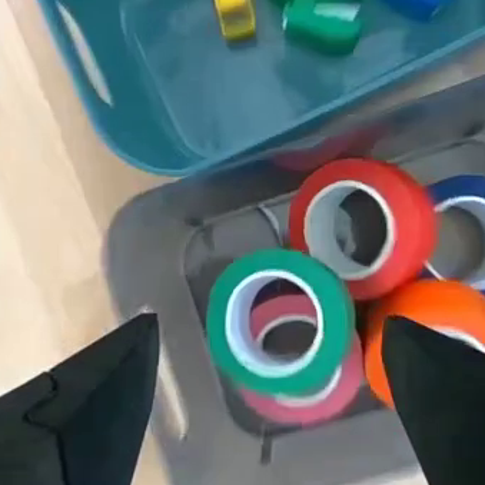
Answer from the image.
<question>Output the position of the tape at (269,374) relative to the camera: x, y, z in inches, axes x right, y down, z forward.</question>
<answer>(0.6, 1.9, 7.5)</answer>
